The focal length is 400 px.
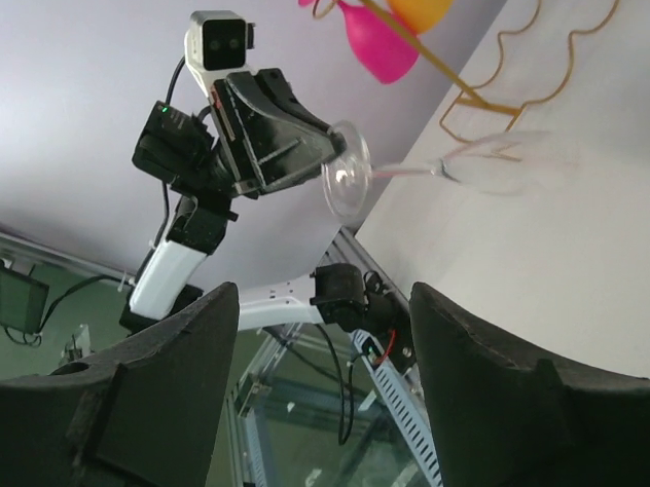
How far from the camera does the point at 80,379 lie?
0.209ft

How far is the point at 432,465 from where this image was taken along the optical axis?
0.493 meters

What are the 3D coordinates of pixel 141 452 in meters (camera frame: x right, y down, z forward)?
(-0.033, 0.037, 0.071)

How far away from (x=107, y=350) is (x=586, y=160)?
55.4 cm

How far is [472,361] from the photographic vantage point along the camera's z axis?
0.282ft

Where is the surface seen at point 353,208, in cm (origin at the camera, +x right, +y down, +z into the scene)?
(1.9, -2.4, 26.8)

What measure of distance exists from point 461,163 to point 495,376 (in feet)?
2.127

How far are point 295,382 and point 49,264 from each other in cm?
59.0

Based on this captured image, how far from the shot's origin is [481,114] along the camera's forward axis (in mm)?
677

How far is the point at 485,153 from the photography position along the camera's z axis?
629 millimetres

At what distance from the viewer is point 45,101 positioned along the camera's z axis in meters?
0.647

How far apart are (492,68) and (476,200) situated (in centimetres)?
26.7

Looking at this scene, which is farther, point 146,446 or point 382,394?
point 382,394

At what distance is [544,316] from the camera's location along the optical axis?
1.482 feet

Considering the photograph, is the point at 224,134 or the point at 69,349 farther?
the point at 69,349

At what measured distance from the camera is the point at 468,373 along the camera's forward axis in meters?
0.088

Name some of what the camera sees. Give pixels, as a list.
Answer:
- held glass (479, 166)
- rack (491, 103)

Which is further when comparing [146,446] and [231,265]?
[231,265]
